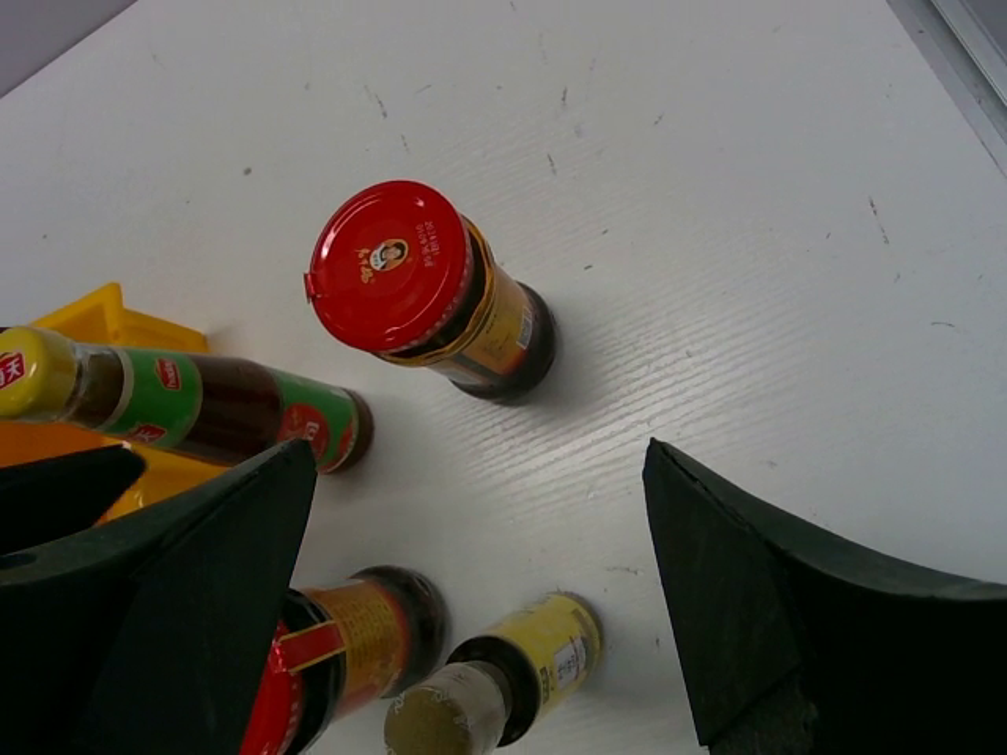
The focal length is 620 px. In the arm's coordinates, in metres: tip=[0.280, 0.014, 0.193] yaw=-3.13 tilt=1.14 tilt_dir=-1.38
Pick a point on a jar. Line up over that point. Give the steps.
Jar: at (403, 282)
Spot straight below the gripper: (616, 493)
Gap right in the image ~ -0.048 m
Gap up in the image ~ 0.068 m
Image right, in the arm's axes = (cos(yaw), sin(yaw)) = (cos(-3.13), sin(-3.13)) = (-1.000, -0.012)
Image up, in the arm's axes = (-sin(yaw), cos(yaw)) = (0.012, -1.000)
Move = gap right * image right + gap up * image up = -0.048 * (-1.000, -0.012) + 0.068 * (0.012, -1.000) = (0.049, -0.067) m
Goal = tip + move = (0.280, 0.014) + (0.049, -0.067) = (0.329, -0.053) m
Distance to move = sqrt(0.049**2 + (-0.067)**2) = 0.083 m
Lined up before the move (within 0.02 m)? 0.083 >= 0.02, so no
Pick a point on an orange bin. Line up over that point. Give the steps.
Orange bin: at (96, 318)
Spot straight below the gripper: (616, 493)
Gap right in the image ~ -0.294 m
Gap up in the image ~ 0.101 m
Image right, in the arm's axes = (cos(yaw), sin(yaw)) = (cos(-3.13), sin(-3.13)) = (-1.000, -0.012)
Image up, in the arm's axes = (-sin(yaw), cos(yaw)) = (0.012, -1.000)
Move = gap right * image right + gap up * image up = -0.294 * (-1.000, -0.012) + 0.101 * (0.012, -1.000) = (0.295, -0.097) m
Goal = tip + move = (0.280, 0.014) + (0.295, -0.097) = (0.575, -0.083) m
Distance to move = sqrt(0.295**2 + (-0.097)**2) = 0.311 m
Lined up before the move (within 0.02 m)? 0.311 >= 0.02, so no
